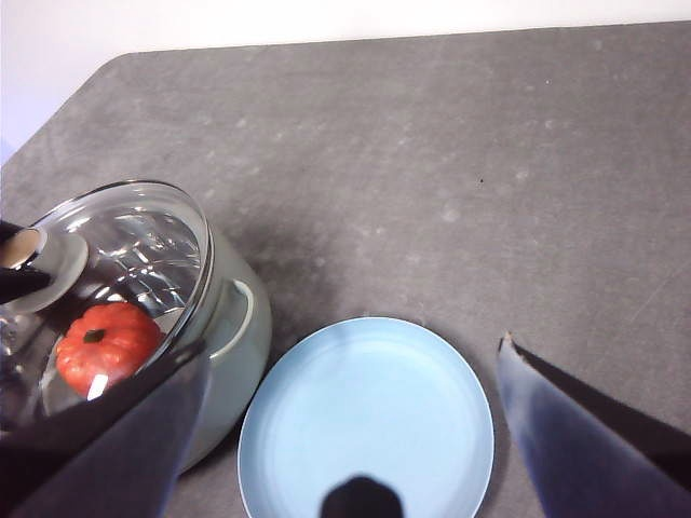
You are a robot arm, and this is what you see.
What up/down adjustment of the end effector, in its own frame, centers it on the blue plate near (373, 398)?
Down 18.8 cm.
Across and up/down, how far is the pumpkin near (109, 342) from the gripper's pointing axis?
Left 19.1 cm, down 12.9 cm.
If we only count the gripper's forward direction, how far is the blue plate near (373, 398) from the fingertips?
22.5 cm.
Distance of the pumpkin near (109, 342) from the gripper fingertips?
31.8 cm.
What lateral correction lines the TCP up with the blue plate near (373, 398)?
Right 1.7 cm.
